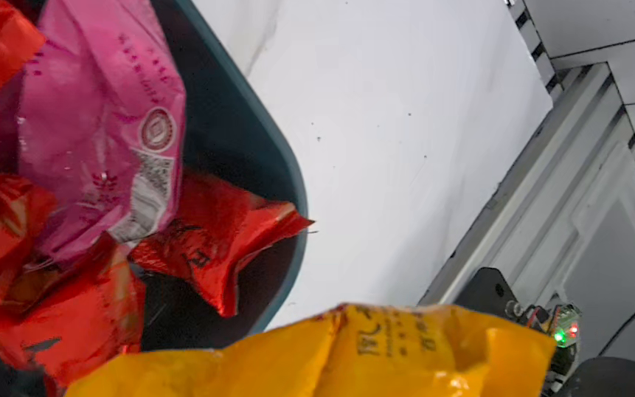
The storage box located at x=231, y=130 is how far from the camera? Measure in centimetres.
19.4 centimetres
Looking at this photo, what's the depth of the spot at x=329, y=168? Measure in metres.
0.309 metres
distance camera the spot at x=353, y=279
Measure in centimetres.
32.3 centimetres
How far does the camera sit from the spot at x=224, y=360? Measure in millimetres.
90 millimetres
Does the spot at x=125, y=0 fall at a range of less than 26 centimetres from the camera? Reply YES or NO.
YES
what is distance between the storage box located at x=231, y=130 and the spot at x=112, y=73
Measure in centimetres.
5.3 centimetres
